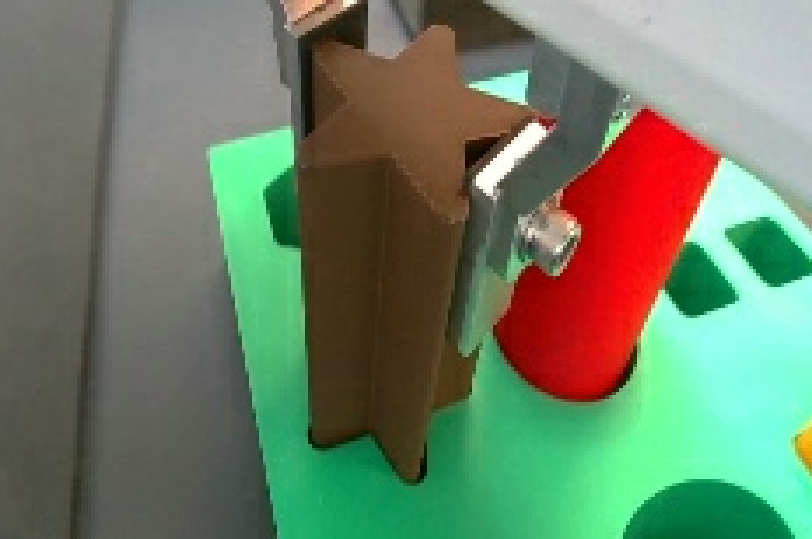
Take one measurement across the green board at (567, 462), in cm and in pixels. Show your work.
Physical size ~ 16.6 cm
Opposite edges: (264, 462), (796, 462)
Apparent size = 796 - 264 = 532 px
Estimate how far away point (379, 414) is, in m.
0.17
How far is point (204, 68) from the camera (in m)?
0.37
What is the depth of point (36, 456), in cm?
20.7
